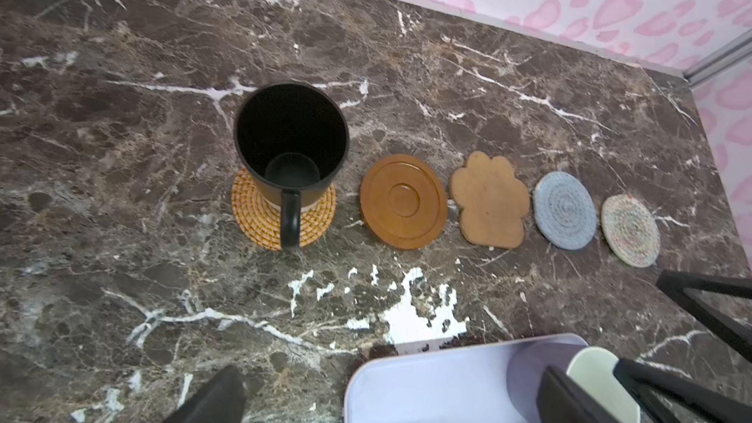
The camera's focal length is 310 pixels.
* **end effector tip to the paw-shaped coaster at column 490, row 201 distance:** 0.345 m
* **remaining stroke from the jaw tips to the grey-blue coaster at column 565, row 211:** 0.324 m
* **lateral correction for the black mug:** left
* **sideways offset of the rattan coaster at column 262, row 218 from fingertips:** left by 0.126 m
* **fingertips to the black mug along approach axis:** 0.257 m
* **L/R of the brown round coaster at column 403, row 201 w.r.t. gripper:** right
